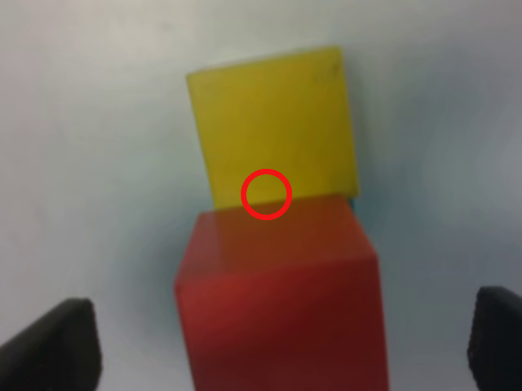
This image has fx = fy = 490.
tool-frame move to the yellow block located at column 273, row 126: Left by 0 cm / up by 4 cm / forward by 3 cm
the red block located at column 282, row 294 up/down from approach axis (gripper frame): Up by 2 cm
